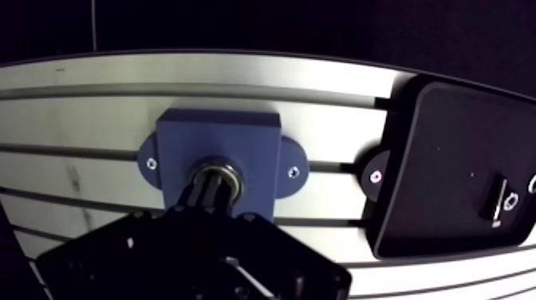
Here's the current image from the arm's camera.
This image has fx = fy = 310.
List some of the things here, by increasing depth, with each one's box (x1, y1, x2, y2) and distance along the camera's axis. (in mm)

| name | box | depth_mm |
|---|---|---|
| blue mounting block | [138, 109, 309, 220] | 184 |
| black tray | [365, 77, 536, 258] | 211 |
| metal nut | [503, 192, 519, 211] | 214 |
| metal pin | [492, 179, 507, 228] | 215 |

